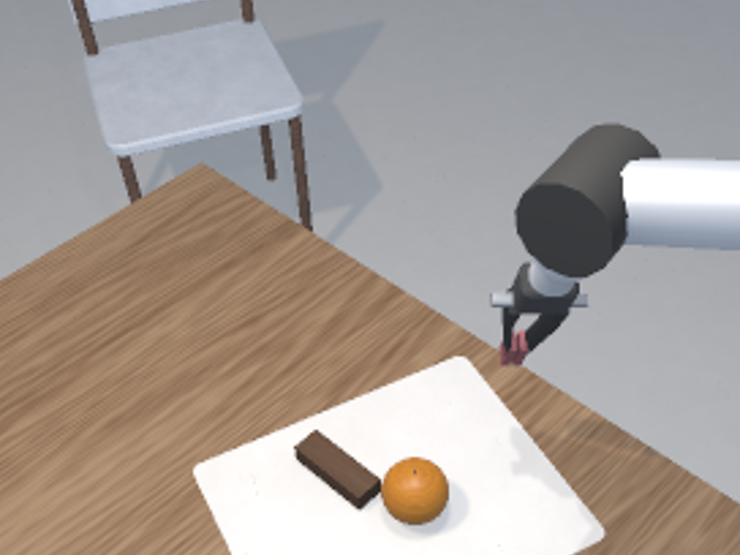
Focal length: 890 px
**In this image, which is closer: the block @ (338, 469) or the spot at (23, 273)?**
block @ (338, 469)

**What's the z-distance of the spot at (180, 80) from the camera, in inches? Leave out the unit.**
83

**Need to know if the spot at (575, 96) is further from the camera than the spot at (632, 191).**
yes

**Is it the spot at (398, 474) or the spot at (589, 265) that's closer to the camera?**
spot at (589, 265)

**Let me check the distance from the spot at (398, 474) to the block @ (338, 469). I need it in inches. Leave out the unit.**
3

